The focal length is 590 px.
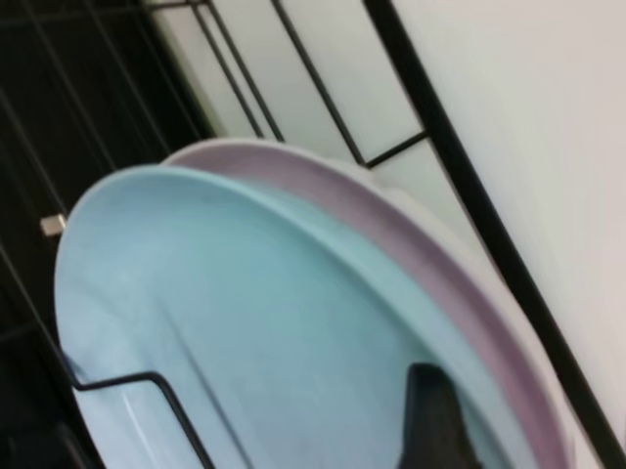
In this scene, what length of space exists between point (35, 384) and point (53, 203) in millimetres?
86

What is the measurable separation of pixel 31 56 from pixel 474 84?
217 mm

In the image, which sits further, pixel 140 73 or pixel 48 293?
pixel 140 73

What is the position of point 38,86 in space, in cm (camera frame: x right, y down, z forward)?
(-13.2, -8.3, 30.0)

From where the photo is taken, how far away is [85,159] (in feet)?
1.001

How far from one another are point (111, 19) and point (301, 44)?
110 mm

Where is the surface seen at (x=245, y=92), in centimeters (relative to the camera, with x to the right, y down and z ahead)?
(-3.6, -9.8, 36.5)

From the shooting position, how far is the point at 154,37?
35.5 cm

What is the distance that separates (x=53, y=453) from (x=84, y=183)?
0.129 meters

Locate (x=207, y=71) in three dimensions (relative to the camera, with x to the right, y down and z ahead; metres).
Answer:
(-0.059, -0.112, 0.372)

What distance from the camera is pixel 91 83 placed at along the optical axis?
320 millimetres

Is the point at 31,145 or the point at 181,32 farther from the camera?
the point at 181,32

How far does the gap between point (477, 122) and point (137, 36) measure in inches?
8.04

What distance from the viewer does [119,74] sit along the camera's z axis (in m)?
0.334

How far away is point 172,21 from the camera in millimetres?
365

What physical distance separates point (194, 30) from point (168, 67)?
1.28 inches

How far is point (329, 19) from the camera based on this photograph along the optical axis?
0.308 metres

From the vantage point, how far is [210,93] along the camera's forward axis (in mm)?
371

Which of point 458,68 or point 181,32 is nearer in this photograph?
point 458,68

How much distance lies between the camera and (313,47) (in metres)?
0.320

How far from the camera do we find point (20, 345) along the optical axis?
10.22 inches
